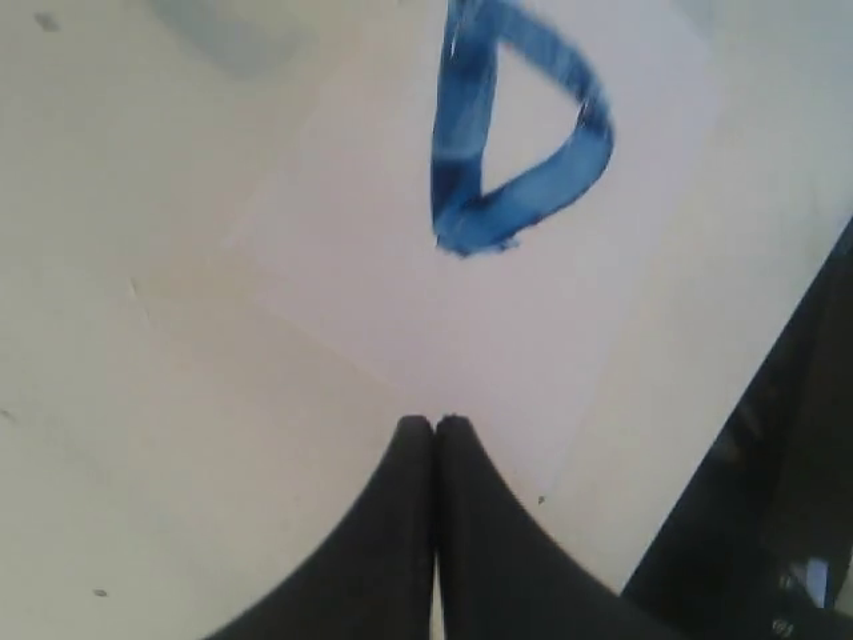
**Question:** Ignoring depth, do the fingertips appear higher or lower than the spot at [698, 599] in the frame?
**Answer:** Higher.

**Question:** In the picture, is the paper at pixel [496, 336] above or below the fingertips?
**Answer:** Above.

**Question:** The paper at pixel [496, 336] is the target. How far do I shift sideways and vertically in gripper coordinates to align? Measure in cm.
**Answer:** Right by 3.6 cm; down by 7.2 cm.

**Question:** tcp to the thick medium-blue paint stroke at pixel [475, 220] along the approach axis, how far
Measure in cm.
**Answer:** 23.4 cm.

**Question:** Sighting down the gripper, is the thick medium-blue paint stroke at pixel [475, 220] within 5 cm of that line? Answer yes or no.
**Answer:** Yes.

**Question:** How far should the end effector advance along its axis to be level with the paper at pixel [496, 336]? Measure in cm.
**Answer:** 21.3 cm.

